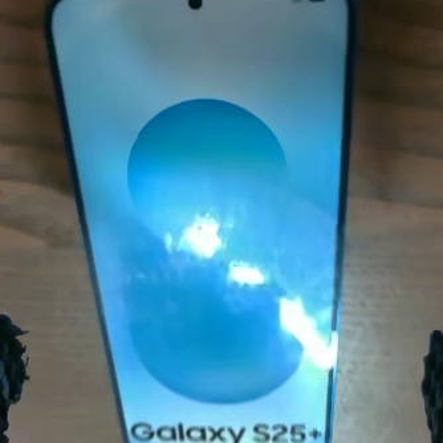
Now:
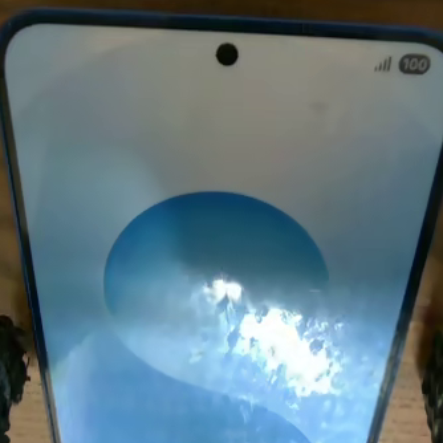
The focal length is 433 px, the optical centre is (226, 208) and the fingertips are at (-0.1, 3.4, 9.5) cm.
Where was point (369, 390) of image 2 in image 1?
[327, 254]
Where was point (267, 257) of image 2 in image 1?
[241, 148]
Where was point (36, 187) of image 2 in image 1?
[78, 110]
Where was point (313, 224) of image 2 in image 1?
[269, 118]
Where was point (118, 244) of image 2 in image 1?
[136, 145]
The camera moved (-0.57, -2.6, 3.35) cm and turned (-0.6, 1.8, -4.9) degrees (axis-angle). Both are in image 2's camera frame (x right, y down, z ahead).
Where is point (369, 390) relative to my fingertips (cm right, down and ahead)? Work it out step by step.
Match in image 1: (327, 254)
Lens distortion: small
Without the rotation = (327, 254) rotated by (0.6, -1.8, 4.9) degrees = (309, 257)
Shift in y = 257 − 390 = -133 px
Pixels from centre = 257 − 208 = 49 px
Depth = (focal length × move down − pixels from centre × move ahead) / shift = (433 × (-2.6) − 49 × 3.35) / (-133) = (-1125.8 − 164.15) / (-133) = -1289.95 / (-133) = 9.7 cm
Right of the camera = (x − centre x) × depth / focal length = (369 − 226) × 9.7 / 433 = 3.2 cm
Down from the camera = (y − centre y) × depth / focal length = (390 − 208) × 9.7 / 433 = 4.1 cm
Offset = (right, down, depth) − fingertips = (3.2, 4.1, 9.7) − (-0.1, 3.4, 9.5) = (3.3, 0.7, 0.2) cm
Between the fingers? maybe
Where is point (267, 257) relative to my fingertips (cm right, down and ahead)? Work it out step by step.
Match in image 1: (241, 148)
Lens distortion: small
Without the rotation = (241, 148) rotated by (0.6, -1.8, 4.9) degrees = (233, 144)
Shift in y = 144 − 257 = -113 px
Pixels from centre = 144 − 208 = -64 px
Depth = (focal length × move down − pixels from centre × move ahead) / shift = (433 × (-2.6) − (-64) × 3.35) / (-113) = (-1125.8 − (-214.4)) / (-113) = -911.4 / (-113) = 8.1 cm
Right of the camera = (x − centre x) × depth / focal length = (267 − 226) × 8.1 / 433 = 0.8 cm
Down from the camera = (y − centre y) × depth / focal length = (257 − 208) × 8.1 / 433 = 0.9 cm
Offset = (right, down, depth) − fingertips = (0.8, 0.9, 8.1) − (-0.1, 3.4, 9.5) = (0.9, -2.5, -1.4) cm
Between the fingers? no
